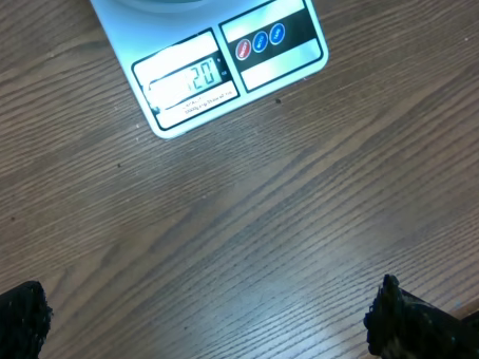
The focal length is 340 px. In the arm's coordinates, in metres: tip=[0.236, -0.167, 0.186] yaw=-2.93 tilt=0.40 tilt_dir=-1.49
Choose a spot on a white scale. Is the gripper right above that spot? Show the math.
White scale: at (211, 54)
Going straight down, the gripper lands at: (202, 206)
Gap right in the image ≈ 0.006 m
Gap up in the image ≈ 0.119 m
Image right, in the arm's axes = (cos(yaw), sin(yaw)) = (cos(-2.93), sin(-2.93)) = (-0.978, -0.210)
Image up, in the arm's axes = (-sin(yaw), cos(yaw)) = (0.210, -0.978)
Move = gap right · image right + gap up · image up = 0.006 · (-0.978, -0.210) + 0.119 · (0.210, -0.978) = (0.019, -0.118) m
Goal = tip + move = (0.236, -0.167) + (0.019, -0.118) = (0.255, -0.285) m
Distance to move = √(0.019² + (-0.118)²) = 0.120 m
Lined up (within 0.02 m)? 0.120 ≥ 0.02, so no
